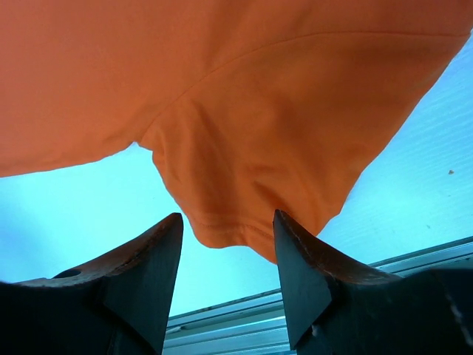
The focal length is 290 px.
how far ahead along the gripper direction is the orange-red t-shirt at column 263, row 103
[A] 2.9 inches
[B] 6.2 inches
[A]
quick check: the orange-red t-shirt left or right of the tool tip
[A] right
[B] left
[A]
